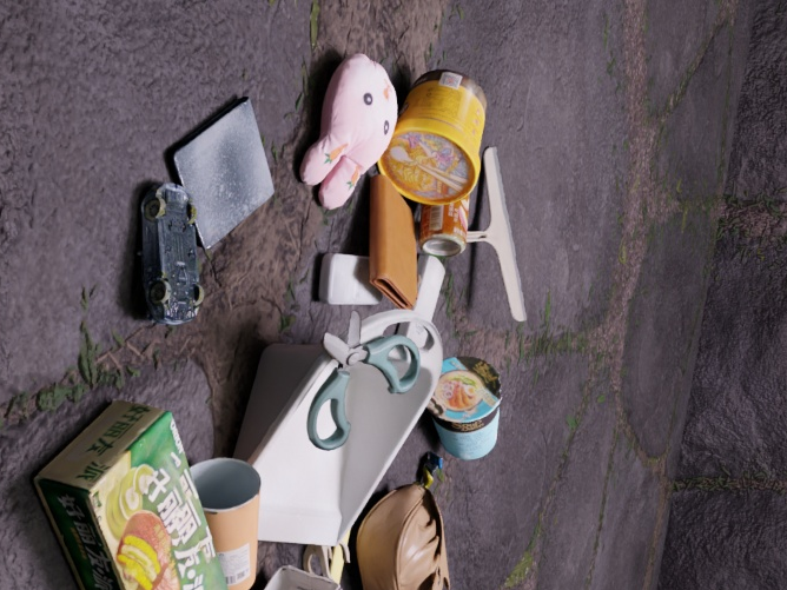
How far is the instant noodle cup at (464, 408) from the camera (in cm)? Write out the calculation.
Edges: (463, 356), (463, 460)
Real size ≈ 14.2 cm
Apparent size = 460 − 356 = 104 px
Focal length ≈ 1080 px
Depth = focal length × real size ÷ apparent size = 1080 × 14.2 ÷ 104 = 147.5 cm
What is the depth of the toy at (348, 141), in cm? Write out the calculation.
Edges: (377, 62), (325, 209)
Real size ≈ 16.4 cm
Apparent size = √((377 − 325)² + (209 − 62)²) = 156 px
Depth = focal length × real size ÷ apparent size = 1080 × 16.4 ÷ 156 = 113.5 cm
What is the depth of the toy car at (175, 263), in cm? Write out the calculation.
Edges: (163, 183), (175, 325)
Real size ≈ 12.3 cm
Apparent size = √((175 − 163)² + (325 − 183)²) = 143 px
Depth = focal length × real size ÷ apparent size = 1080 × 12.3 ÷ 143 = 92.9 cm
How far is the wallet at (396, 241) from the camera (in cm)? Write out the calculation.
Edges: (393, 185), (393, 303)
Real size ≈ 13.7 cm
Apparent size = 303 − 185 = 118 px
Depth = focal length × real size ÷ apparent size = 1080 × 13.7 ÷ 118 = 125.4 cm
